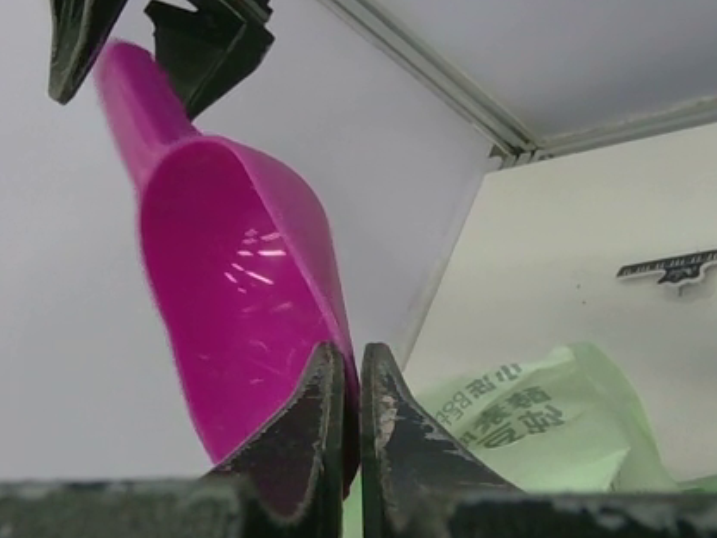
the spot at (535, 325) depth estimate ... 0.718m.
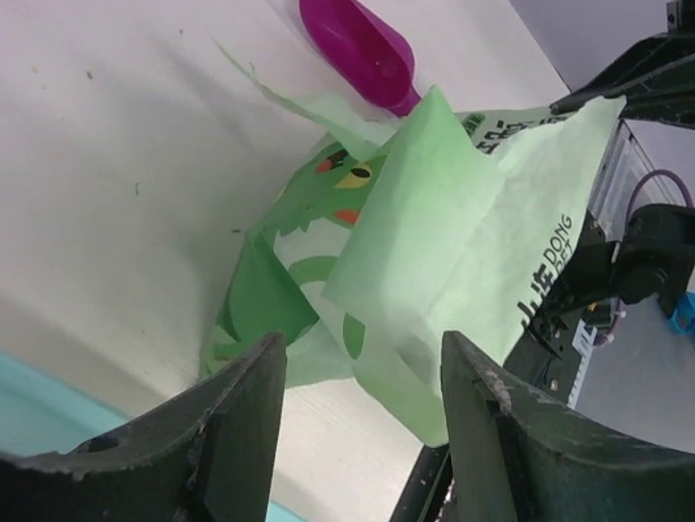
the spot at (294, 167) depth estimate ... 0.414m.
